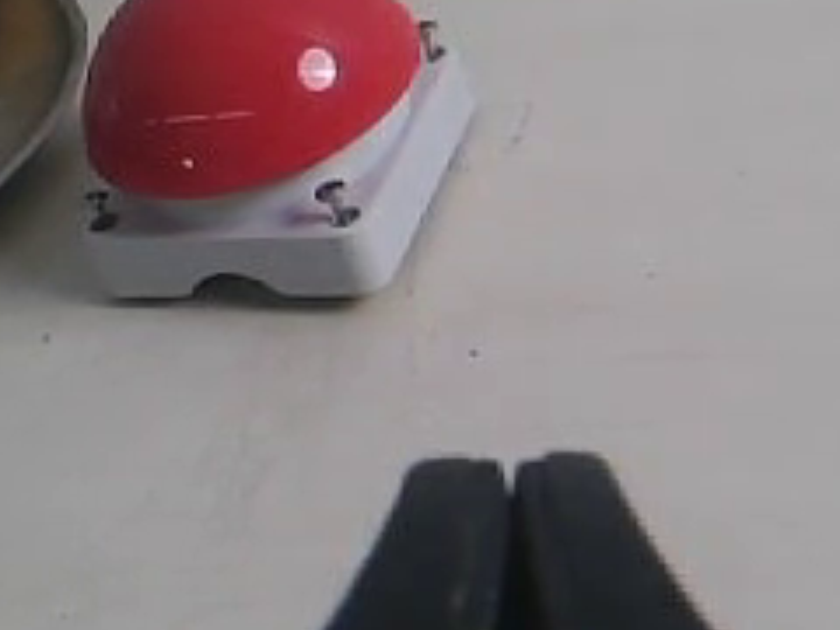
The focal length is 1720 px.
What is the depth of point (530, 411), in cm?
39.8
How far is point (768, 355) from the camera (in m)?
0.393
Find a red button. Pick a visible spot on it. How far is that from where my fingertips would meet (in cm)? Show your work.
Where the fingertips would meet: at (514, 588), depth ≈ 12.0 cm
Red button: at (260, 50), depth ≈ 43.6 cm
Ahead = object depth − fingertip depth = 43.6 − 12.0 = 31.6 cm
Right of the fingertips ≈ -6.0 cm
Down from the fingertips ≈ -4.7 cm
Straight-line distance = √(ahead² + right² + down²) = √(31.6² + (-6.0)² + (-4.7)²) = 32.5 cm
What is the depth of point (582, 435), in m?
0.388
